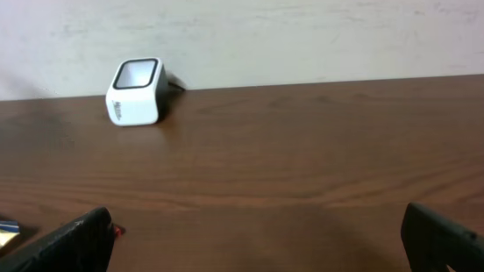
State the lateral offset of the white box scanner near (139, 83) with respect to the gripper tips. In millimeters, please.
left by 195 millimeters

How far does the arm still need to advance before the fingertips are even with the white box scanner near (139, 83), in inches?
15.6 inches

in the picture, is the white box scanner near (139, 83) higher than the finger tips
yes

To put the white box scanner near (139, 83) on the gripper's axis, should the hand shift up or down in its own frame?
down

